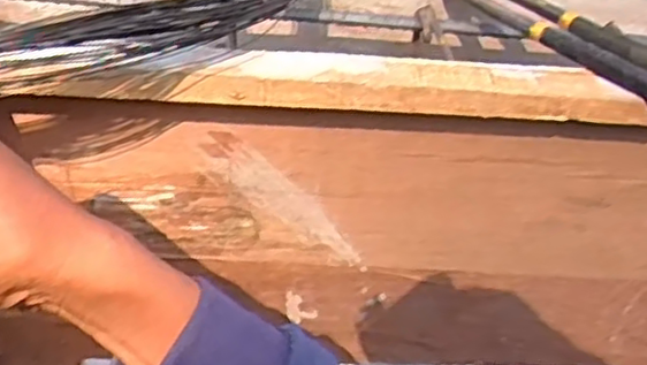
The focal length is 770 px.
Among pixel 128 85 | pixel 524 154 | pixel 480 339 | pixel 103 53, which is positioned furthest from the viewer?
pixel 480 339

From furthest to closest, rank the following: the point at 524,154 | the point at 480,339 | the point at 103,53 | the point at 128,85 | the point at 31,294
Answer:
the point at 480,339 > the point at 524,154 > the point at 128,85 > the point at 103,53 > the point at 31,294

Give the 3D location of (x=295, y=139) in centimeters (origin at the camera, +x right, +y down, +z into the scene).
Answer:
(-1.9, -2.9, 51.7)

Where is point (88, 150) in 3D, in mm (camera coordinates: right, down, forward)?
(-157, -22, 516)

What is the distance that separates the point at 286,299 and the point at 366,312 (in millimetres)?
68

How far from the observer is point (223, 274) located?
23.38 inches

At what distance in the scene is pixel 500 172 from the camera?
0.554m

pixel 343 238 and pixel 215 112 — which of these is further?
pixel 343 238

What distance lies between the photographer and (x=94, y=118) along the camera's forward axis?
50.4 centimetres

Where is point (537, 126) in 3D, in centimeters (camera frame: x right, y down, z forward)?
(14.2, -3.8, 51.1)

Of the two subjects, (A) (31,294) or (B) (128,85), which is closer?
(A) (31,294)

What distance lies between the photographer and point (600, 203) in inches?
22.64

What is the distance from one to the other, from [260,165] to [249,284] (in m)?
0.118

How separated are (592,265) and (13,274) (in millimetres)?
463

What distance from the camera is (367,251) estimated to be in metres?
0.587

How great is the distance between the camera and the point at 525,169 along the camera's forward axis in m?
0.550

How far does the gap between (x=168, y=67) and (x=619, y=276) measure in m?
0.403

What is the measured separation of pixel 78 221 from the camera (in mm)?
310

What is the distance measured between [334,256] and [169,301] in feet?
0.884

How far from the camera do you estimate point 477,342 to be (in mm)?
665

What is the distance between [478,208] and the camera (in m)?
0.579

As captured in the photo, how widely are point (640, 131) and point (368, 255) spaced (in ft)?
0.697

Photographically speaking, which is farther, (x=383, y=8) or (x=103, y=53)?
(x=383, y=8)
